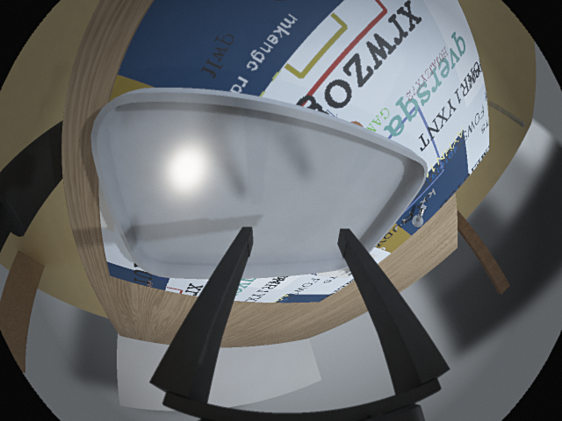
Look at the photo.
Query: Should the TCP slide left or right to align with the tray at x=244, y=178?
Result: Left
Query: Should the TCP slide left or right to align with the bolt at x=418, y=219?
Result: Right
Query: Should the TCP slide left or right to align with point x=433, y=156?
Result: Right
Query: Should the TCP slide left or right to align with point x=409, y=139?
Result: Right
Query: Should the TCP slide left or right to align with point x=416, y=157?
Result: Right
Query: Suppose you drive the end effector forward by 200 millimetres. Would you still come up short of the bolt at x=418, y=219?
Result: No
